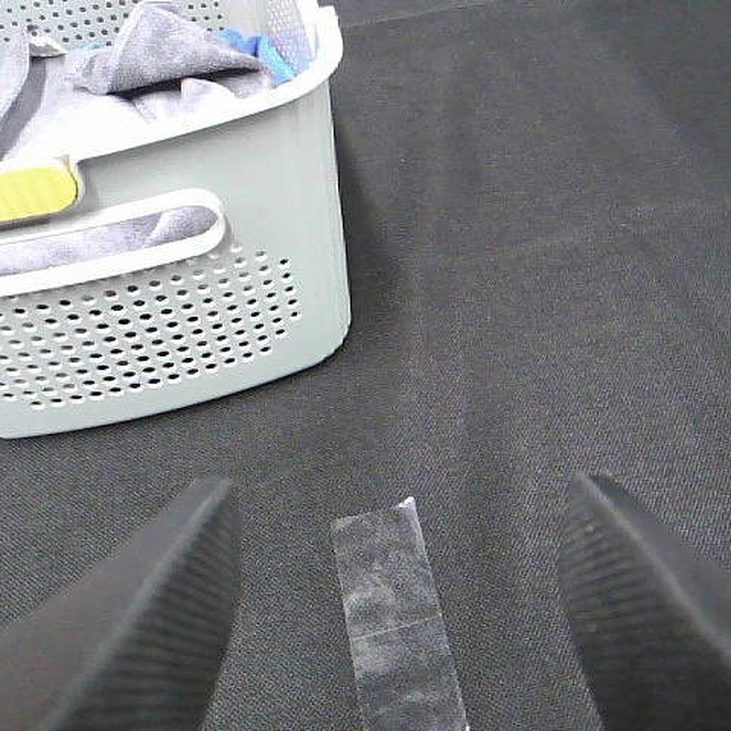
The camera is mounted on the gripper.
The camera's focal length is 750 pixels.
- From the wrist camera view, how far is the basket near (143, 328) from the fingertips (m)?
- The gap is 0.281 m.
